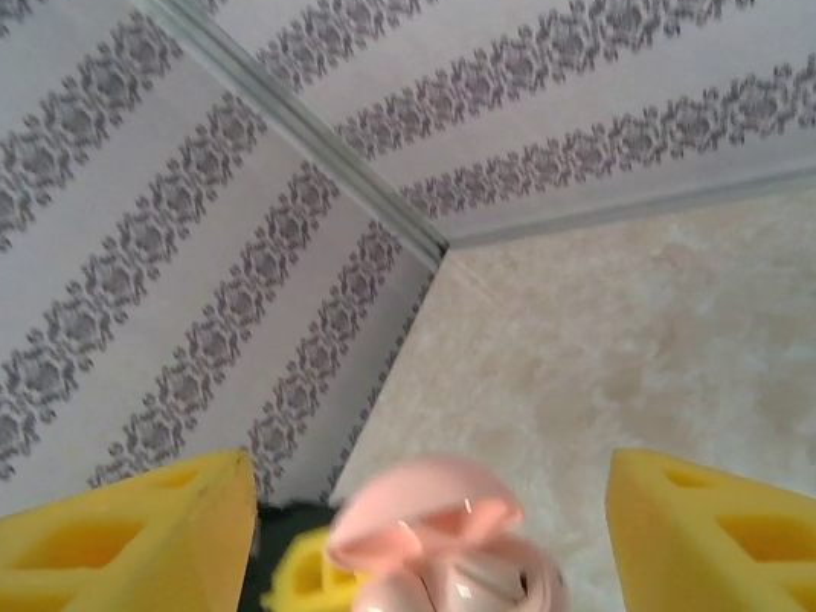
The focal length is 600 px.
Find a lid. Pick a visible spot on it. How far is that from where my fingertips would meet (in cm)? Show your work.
Where the fingertips would meet: at (431, 478), depth ~ 9.3 cm
Lid: at (438, 504), depth ~ 13.0 cm
Ahead = object depth - fingertip depth = 13.0 - 9.3 = 3.7 cm
Right of the fingertips ~ 0.2 cm
Down from the fingertips ~ 1.9 cm
Distance = sqrt(ahead**2 + right**2 + down**2) = sqrt(3.7**2 + 0.2**2 + 1.9**2) = 4.2 cm
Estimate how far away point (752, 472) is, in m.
0.415
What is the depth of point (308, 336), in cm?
81.0
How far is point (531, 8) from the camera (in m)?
0.545
